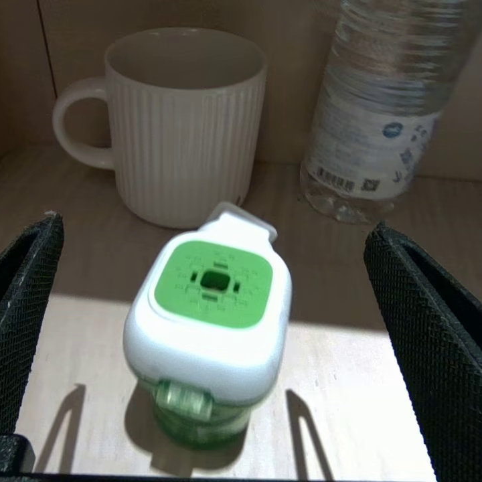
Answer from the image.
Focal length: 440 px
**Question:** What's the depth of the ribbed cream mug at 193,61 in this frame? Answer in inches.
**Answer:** 10.7in

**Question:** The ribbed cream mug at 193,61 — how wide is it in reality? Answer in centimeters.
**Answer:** 12.0cm

